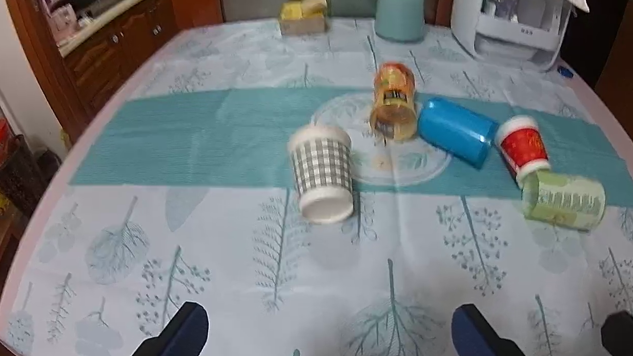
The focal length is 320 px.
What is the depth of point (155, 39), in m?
1.604
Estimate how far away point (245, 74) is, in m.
0.564
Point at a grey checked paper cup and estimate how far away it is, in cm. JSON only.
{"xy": [322, 173], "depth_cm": 31.9}
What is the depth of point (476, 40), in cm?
58.9
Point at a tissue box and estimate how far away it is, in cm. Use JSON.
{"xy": [303, 16], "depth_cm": 64.4}
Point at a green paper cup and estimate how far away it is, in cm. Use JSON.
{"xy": [565, 200], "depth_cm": 30.6}
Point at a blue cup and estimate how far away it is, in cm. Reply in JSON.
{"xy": [456, 137], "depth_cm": 38.8}
